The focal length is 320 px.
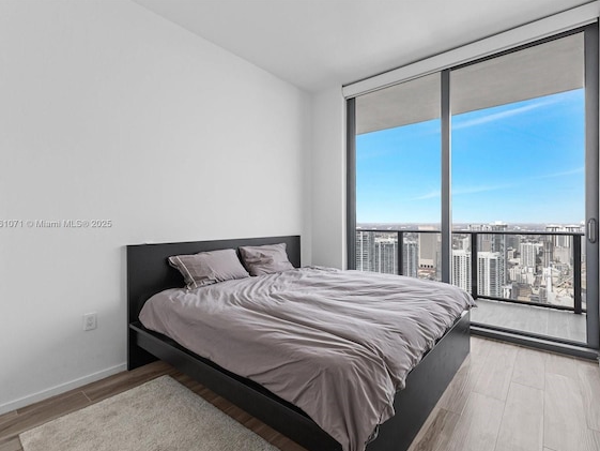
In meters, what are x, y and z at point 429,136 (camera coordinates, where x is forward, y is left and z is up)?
(3.89, -1.59, 1.09)

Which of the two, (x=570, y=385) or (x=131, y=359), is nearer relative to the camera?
(x=570, y=385)

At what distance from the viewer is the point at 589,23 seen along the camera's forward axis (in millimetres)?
2442

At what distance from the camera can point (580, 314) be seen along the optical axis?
3422 millimetres

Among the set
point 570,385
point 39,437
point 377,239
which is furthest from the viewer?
point 377,239

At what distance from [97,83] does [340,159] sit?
2.54 metres

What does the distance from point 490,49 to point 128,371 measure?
161 inches

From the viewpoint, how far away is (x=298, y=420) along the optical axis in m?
1.34

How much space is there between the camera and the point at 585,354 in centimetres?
245

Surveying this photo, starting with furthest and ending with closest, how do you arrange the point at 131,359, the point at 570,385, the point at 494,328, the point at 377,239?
the point at 377,239 → the point at 494,328 → the point at 131,359 → the point at 570,385

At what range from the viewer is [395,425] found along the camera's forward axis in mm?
1405

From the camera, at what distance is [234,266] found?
3008mm

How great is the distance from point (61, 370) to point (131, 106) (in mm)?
1930

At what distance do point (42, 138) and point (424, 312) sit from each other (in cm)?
262

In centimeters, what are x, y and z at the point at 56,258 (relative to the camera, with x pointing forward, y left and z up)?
(222, 160, -22)

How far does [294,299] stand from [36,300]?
1630mm

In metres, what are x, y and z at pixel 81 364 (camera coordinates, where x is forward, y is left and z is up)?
(2.34, 1.51, -0.97)

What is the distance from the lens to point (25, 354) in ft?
6.90

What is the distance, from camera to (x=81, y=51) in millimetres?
2331

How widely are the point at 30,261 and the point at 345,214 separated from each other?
3.00 metres

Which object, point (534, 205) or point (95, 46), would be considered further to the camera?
point (534, 205)

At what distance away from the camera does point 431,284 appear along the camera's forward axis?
8.30 feet

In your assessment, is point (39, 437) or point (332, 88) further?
point (332, 88)
